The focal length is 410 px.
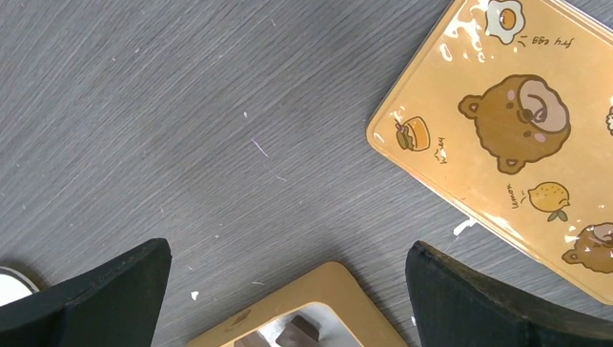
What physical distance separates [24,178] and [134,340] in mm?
327

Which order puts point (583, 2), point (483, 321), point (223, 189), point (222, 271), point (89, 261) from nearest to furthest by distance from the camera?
point (483, 321), point (583, 2), point (223, 189), point (222, 271), point (89, 261)

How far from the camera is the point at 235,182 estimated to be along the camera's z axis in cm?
30.7

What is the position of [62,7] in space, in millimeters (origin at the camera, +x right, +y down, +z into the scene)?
(-177, -121, 298)

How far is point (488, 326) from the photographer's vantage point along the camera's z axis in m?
0.087

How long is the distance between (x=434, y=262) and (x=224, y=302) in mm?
267

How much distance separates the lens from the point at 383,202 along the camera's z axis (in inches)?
11.10

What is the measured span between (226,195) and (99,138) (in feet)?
0.379

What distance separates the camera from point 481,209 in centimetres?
25.4

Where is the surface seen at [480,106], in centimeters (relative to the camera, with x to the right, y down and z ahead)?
(9.7, -3.7, 23.6)

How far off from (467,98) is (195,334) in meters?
0.302

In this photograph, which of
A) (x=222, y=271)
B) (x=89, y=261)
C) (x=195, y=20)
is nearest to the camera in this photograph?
(x=195, y=20)

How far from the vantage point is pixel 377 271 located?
0.299 meters

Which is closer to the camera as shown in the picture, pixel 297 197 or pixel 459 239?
pixel 459 239

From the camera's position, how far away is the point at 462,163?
24.8 cm

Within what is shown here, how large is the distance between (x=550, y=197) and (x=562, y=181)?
0.037 feet

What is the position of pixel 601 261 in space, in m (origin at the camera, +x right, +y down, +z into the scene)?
(0.174, 0.052, 0.244)

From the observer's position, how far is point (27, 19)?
0.309 meters

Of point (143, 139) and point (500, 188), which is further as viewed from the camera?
point (143, 139)

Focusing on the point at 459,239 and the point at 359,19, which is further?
the point at 459,239

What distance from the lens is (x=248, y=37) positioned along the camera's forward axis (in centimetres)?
27.0

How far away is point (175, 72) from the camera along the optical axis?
0.291 metres

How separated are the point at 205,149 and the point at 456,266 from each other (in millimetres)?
228
